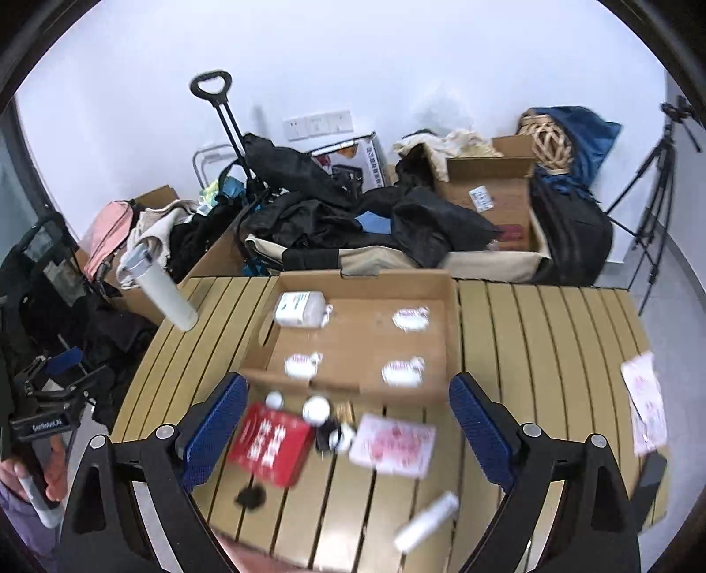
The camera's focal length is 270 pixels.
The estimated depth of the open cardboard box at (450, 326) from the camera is 14.6 in.
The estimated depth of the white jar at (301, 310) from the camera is 18.3 in.
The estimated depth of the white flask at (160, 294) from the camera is 18.3 in.
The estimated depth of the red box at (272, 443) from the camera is 13.1 in.
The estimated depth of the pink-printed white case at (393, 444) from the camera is 12.5 in.
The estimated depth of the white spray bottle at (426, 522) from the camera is 9.2 in.
